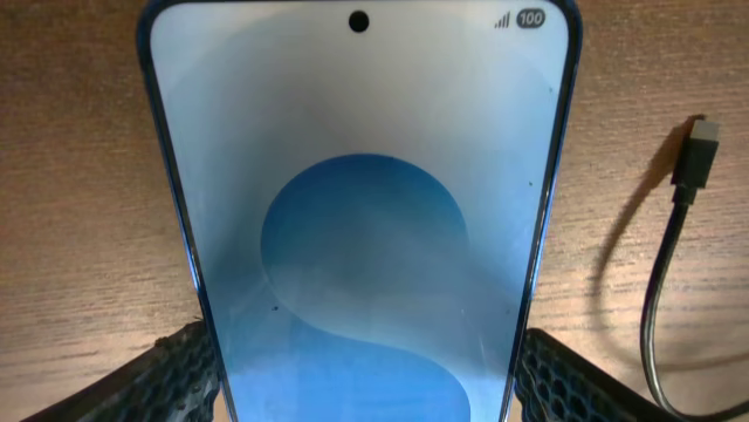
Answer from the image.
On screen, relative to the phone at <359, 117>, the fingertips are lower.
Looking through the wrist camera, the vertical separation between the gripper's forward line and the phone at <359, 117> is 0.06 m up.
